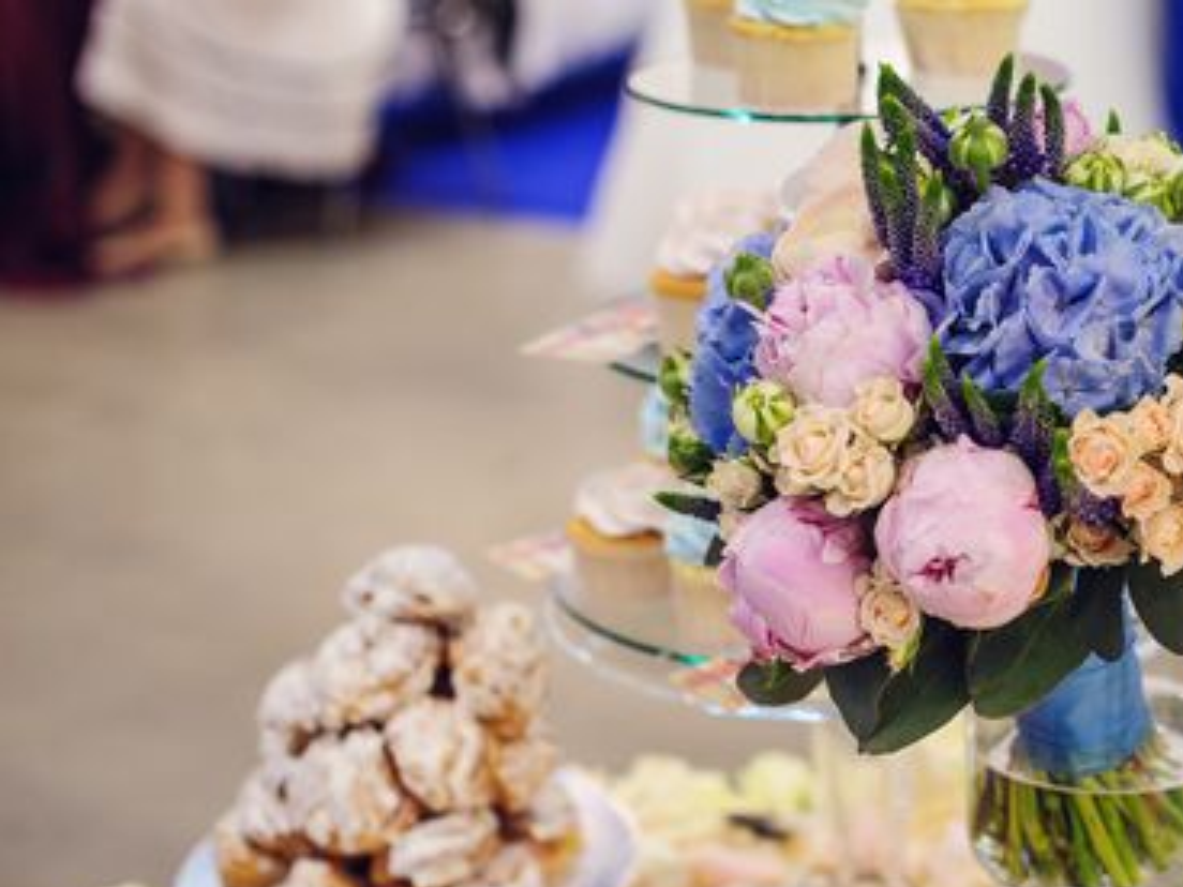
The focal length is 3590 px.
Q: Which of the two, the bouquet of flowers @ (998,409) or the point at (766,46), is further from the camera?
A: point at (766,46)
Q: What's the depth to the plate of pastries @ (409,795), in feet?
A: 5.5
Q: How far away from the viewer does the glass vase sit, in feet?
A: 4.9
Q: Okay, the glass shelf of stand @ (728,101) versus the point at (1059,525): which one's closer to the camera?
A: point at (1059,525)
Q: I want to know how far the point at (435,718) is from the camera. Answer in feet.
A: 5.5
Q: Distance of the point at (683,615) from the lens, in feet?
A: 5.7
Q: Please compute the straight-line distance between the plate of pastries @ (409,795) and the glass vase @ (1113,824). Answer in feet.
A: 1.2
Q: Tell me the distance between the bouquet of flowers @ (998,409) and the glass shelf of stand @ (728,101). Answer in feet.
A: 1.3
